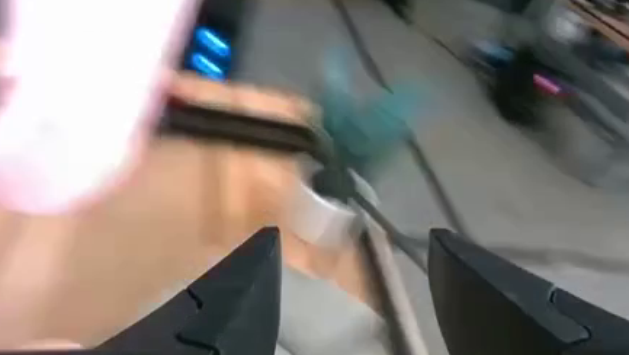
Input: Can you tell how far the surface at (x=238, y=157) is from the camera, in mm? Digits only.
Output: 714
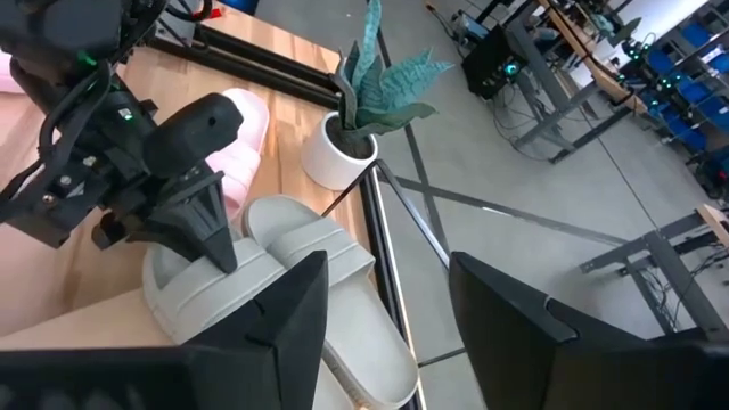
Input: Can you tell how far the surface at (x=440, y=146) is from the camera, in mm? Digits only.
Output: 2613
